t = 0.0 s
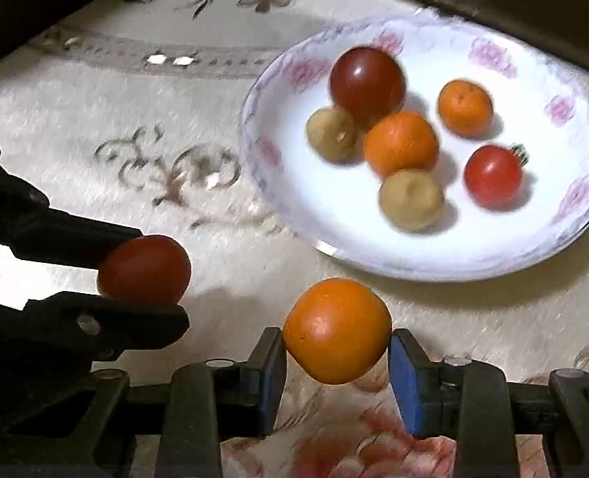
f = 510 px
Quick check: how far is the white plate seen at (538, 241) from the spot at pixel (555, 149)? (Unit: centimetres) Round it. approx. 7 cm
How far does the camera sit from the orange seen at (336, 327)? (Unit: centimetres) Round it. approx. 13 cm
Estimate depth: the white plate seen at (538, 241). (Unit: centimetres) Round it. approx. 20 cm
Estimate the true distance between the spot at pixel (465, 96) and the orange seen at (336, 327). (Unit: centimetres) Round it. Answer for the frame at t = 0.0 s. approx. 17 cm
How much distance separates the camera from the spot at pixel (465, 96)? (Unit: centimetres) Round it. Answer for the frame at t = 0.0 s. approx. 24 cm
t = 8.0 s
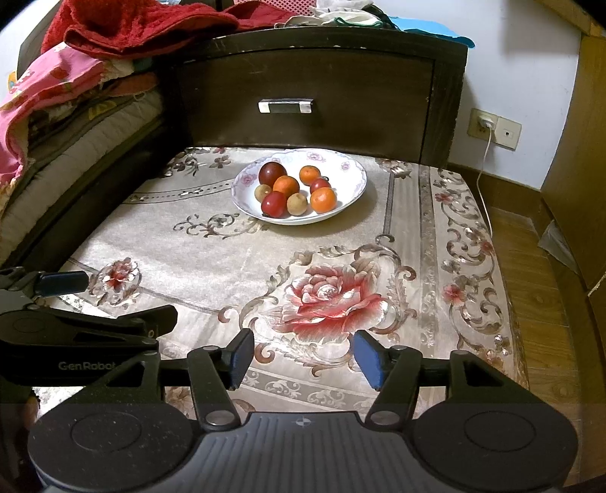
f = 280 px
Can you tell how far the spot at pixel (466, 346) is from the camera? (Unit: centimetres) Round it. approx. 22 cm
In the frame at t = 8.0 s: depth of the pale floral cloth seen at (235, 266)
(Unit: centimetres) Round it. approx. 31 cm
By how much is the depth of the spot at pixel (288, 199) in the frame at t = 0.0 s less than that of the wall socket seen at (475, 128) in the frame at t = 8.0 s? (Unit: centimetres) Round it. 42 cm
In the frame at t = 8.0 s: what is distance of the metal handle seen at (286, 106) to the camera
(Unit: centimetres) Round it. approx. 40 cm
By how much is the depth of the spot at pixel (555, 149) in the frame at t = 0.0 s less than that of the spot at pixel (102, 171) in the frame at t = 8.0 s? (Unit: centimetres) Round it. 14 cm
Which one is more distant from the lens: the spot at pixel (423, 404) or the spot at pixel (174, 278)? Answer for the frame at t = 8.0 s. the spot at pixel (174, 278)
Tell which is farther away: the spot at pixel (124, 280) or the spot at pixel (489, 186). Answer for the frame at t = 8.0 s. the spot at pixel (489, 186)
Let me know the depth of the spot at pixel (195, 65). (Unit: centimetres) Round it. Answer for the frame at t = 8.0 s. approx. 38 cm
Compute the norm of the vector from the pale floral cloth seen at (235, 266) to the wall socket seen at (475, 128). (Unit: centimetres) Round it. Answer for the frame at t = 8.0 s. approx. 78 cm
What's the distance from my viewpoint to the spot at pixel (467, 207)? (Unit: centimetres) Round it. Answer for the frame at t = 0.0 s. approx. 23 cm
